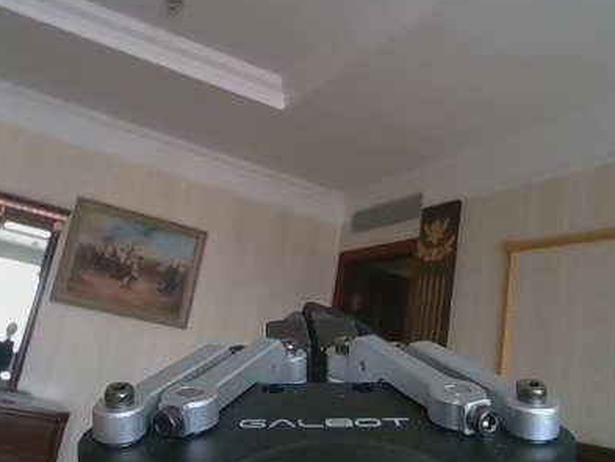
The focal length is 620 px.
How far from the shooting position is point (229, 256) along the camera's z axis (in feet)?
12.52

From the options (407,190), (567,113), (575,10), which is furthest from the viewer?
(407,190)

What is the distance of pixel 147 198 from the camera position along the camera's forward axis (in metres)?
3.62

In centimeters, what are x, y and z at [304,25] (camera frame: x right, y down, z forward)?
(-1.4, -84.2, 249.3)

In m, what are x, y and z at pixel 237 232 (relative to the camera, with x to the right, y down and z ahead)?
(-0.444, 0.007, 3.864)

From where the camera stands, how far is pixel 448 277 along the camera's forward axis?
3.13 meters

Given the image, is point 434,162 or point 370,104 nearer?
point 370,104

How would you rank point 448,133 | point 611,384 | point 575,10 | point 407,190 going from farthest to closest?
point 407,190 > point 448,133 > point 611,384 > point 575,10

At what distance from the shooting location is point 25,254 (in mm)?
3222

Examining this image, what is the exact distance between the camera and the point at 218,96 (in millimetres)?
3006

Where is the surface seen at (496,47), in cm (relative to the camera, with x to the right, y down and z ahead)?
(69.1, -67.1, 226.2)

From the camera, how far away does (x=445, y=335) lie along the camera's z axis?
3064 mm

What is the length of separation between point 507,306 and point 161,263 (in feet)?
6.29

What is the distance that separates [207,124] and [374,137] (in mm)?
927

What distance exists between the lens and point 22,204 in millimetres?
3206

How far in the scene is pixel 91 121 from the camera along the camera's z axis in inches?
137.88

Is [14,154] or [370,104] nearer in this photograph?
[370,104]

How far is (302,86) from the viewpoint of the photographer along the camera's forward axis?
9.292 ft

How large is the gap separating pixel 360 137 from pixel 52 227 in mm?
1737

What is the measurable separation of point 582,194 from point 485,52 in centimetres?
73.5

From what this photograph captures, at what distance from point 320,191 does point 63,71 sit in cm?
185.0

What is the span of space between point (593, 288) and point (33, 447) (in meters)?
2.45
